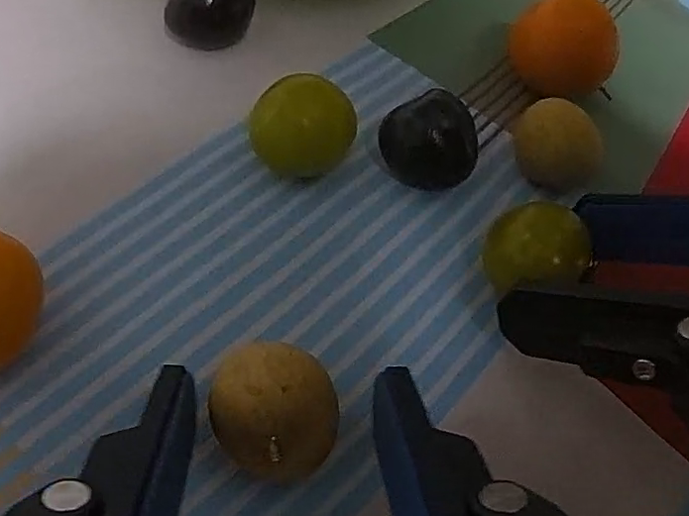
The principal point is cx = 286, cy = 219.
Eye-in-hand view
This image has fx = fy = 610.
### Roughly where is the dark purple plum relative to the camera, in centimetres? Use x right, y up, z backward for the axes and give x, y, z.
(-2.3, 7.1, -18.2)

